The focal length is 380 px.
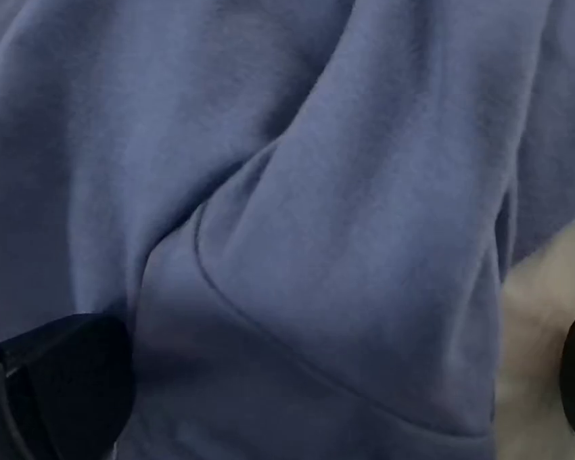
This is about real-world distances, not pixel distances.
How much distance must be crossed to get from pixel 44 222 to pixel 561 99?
0.137m

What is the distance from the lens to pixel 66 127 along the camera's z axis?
0.088m

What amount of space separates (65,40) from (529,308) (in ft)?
0.448

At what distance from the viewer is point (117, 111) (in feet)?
0.280

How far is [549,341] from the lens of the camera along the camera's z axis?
0.261 feet

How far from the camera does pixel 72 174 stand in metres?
0.089

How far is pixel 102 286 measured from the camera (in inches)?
3.43

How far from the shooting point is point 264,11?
0.079 metres

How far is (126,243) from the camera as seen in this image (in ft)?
0.280

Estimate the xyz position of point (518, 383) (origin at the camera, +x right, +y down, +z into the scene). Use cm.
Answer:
(5.4, 4.1, 8.0)

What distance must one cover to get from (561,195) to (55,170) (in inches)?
5.30

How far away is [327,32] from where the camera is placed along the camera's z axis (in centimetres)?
8.0

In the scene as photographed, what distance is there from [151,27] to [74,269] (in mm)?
63

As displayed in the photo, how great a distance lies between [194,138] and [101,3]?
0.050m

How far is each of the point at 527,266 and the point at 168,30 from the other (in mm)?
108

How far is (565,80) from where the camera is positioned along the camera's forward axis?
0.076 metres

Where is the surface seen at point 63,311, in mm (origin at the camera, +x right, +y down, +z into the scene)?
(-58, 24, 91)

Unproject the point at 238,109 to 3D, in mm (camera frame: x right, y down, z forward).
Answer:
(-11, -25, 79)
